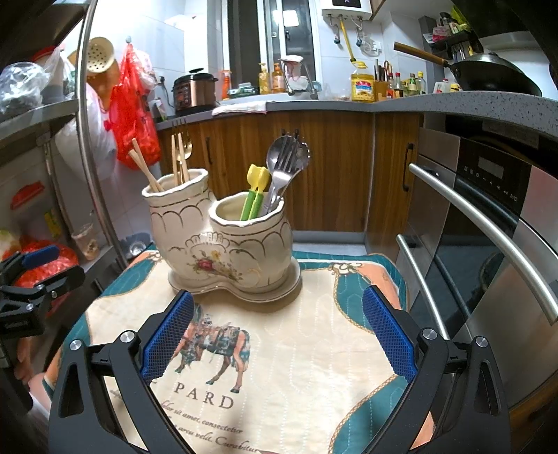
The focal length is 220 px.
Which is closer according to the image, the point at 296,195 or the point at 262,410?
the point at 262,410

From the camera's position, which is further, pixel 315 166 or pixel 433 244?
pixel 315 166

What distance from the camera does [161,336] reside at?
0.231 feet

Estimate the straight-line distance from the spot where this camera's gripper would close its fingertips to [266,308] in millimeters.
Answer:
133

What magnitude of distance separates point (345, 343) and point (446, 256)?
34.9cm

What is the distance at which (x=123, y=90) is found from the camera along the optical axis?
0.60 metres

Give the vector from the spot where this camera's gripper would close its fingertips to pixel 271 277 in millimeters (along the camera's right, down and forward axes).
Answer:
(-10, 14, 103)

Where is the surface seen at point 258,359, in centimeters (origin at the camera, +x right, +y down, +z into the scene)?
(-2.1, 13.0, 18.8)

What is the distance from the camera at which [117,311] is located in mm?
233

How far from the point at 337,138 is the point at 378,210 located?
15.19 inches

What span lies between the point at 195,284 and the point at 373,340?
22.2 cm

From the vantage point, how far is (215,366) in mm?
181

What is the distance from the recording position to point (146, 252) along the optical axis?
1.185 feet

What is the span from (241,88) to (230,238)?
1.59 m

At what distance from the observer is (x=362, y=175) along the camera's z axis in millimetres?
997

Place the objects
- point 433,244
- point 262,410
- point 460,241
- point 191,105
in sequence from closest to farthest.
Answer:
point 262,410 < point 460,241 < point 433,244 < point 191,105

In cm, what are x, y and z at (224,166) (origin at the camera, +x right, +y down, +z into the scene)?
(-29.4, -34.2, 107.9)

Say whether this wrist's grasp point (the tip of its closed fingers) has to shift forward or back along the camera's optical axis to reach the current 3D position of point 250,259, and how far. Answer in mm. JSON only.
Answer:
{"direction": "forward", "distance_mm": 80}

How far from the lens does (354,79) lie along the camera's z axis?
3.423 feet

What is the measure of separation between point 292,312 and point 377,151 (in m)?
0.89

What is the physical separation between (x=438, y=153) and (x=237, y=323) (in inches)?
20.22

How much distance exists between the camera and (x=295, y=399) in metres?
0.15

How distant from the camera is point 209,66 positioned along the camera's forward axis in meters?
1.16

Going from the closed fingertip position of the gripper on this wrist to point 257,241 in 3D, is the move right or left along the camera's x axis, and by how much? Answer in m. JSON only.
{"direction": "left", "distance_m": 0.023}

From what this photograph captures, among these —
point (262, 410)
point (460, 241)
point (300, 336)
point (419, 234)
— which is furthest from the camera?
point (419, 234)

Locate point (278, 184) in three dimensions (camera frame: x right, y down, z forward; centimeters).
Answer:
(-0.2, -5.2, 24.0)

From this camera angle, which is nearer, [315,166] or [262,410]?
[262,410]
